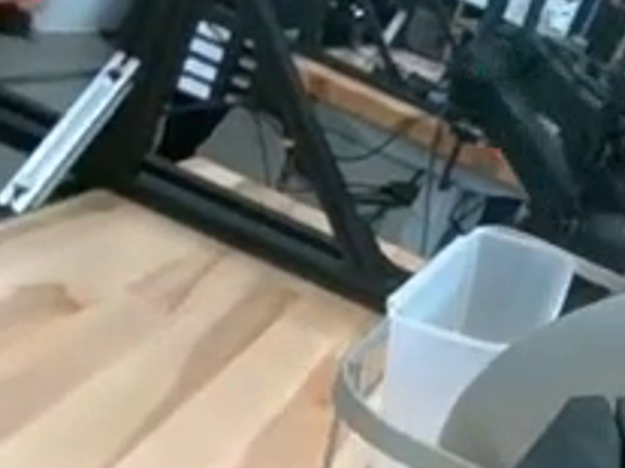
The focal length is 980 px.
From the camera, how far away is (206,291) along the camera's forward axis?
723 millimetres

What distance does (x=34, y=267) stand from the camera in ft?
2.188

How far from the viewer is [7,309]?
0.604 meters

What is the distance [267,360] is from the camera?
25.75 inches

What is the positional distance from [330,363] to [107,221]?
0.694ft

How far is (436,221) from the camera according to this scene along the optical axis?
78.56 inches

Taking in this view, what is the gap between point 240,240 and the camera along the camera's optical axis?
2.698ft

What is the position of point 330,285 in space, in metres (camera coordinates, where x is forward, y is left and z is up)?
(0.804, -0.018, -0.041)

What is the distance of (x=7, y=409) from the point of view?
50.9 cm

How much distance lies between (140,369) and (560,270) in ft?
0.799

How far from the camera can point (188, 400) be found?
0.571 meters

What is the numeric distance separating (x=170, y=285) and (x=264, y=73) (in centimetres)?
18.6

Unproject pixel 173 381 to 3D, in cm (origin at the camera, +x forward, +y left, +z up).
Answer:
(58.5, 7.4, -8.4)

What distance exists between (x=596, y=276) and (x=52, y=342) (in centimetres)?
37.2

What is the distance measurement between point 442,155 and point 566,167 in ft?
4.090

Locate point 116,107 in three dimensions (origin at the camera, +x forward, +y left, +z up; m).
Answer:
(0.810, 0.143, 0.096)

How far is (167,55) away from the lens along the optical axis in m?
0.807
